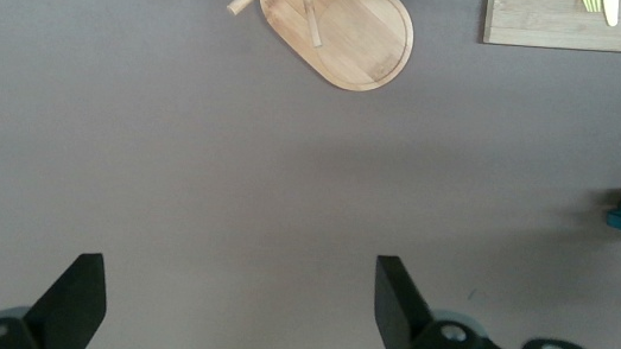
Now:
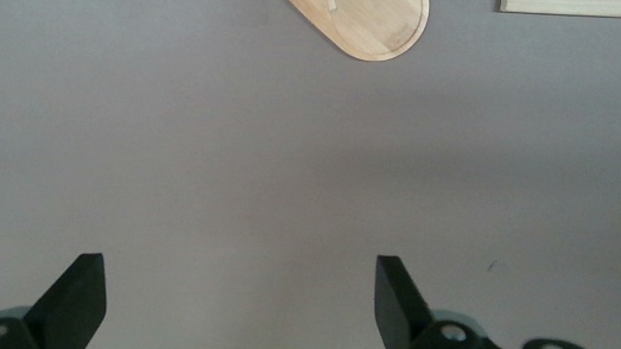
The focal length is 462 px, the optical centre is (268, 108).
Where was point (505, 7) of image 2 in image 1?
[488, 39]
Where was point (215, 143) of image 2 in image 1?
[196, 171]
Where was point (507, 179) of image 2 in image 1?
[488, 209]
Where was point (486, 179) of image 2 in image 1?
[467, 209]
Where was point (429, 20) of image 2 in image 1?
[413, 51]
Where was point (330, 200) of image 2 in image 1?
[312, 229]
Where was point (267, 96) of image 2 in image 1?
[250, 125]
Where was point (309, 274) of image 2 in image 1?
[290, 304]
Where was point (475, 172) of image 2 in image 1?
[457, 202]
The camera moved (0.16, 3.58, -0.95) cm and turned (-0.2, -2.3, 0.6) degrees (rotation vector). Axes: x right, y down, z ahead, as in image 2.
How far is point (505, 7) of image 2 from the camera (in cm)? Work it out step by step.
Same point in image 1: (488, 39)
Lens distortion: small
Without the rotation = (488, 39) rotated by (0.2, 2.3, -0.6) degrees = (511, 33)
Parallax in y = 33 - 7 = 26 px
Pixels from centre = 33 - 108 = -75 px
Depth = (focal length * move down - pixels from centre * move ahead) / parallax = (462 * 3.58 - (-75) * (-0.95)) / 26 = (1653.96 - 71.25) / 26 = 1582.71 / 26 = 60.9 cm
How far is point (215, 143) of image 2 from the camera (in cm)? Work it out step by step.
Same point in image 1: (196, 171)
Lens distortion: small
Without the rotation = (196, 171) rotated by (0.2, 2.3, -0.6) degrees = (216, 170)
Parallax in y = 170 - 143 = 27 px
Pixels from centre = 170 - 108 = 62 px
Depth = (focal length * move down - pixels from centre * move ahead) / parallax = (462 * 3.58 - 62 * (-0.95)) / 27 = (1653.96 - (-58.9)) / 27 = 1712.86 / 27 = 63.4 cm
